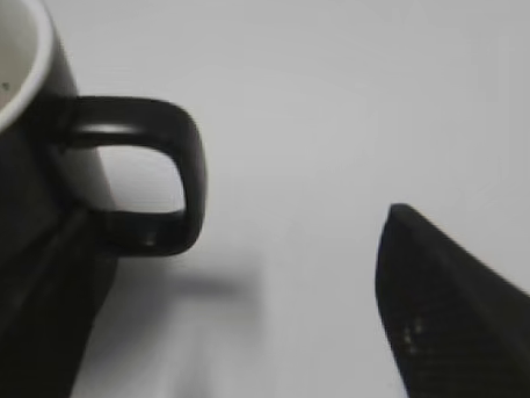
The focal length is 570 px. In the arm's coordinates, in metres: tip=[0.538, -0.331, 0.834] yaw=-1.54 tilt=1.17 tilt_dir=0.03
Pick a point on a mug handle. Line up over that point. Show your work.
Mug handle: pixel (100, 120)
Spot straight below the gripper: (237, 365)
Gap right in the image: about -0.031 m
Gap up in the image: about 0.026 m
Image right, in the arm's axes = (cos(yaw), sin(yaw)) = (cos(-1.54), sin(-1.54)) = (0.031, -1.000)
Image up, in the arm's axes = (-sin(yaw), cos(yaw)) = (1.000, 0.031)
Move = gap right * image right + gap up * image up = -0.031 * (0.031, -1.000) + 0.026 * (1.000, 0.031) = (0.025, 0.032) m
New position = tip + move = (0.538, -0.331) + (0.025, 0.032) = (0.563, -0.299) m
Length of the move = sqrt(0.025^2 + 0.032^2) = 0.041 m
Lined up before moving (within 0.02 m)? 0.041 >= 0.02, so no
